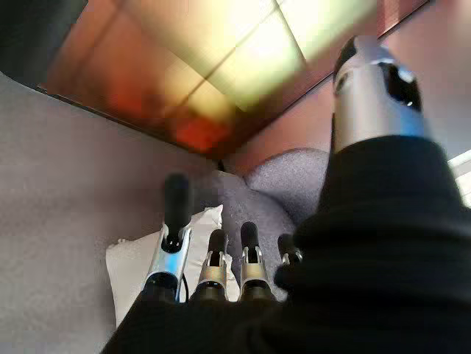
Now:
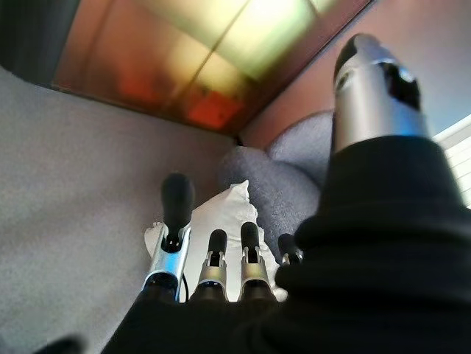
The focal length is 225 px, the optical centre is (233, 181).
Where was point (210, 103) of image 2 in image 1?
[198, 127]
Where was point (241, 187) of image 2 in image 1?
[215, 211]
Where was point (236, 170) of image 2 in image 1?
[212, 194]
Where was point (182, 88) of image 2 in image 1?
[171, 108]
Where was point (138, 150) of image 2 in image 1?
[117, 162]
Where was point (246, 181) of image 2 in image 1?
[221, 206]
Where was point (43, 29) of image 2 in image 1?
[40, 33]
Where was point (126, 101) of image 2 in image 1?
[113, 113]
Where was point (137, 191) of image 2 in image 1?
[108, 203]
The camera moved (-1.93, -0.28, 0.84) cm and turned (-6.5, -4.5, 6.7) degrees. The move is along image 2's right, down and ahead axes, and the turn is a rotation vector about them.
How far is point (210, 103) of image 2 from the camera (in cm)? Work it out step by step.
Match in image 1: (198, 127)
Lens distortion: small
With the camera's turn undone = (198, 127) rotated by (6.5, 4.5, -6.7) degrees = (207, 103)
Parallax in x = 207 − 210 = -3 px, too small to triangulate
Estimated depth ≈ 125.8 cm
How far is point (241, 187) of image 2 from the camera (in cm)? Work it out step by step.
Match in image 1: (215, 211)
Lens distortion: small
With the camera's turn undone = (215, 211) rotated by (6.5, 4.5, -6.7) degrees = (235, 186)
Parallax in x = 235 − 241 = -6 px, too small to triangulate
Estimated depth ≈ 68.8 cm
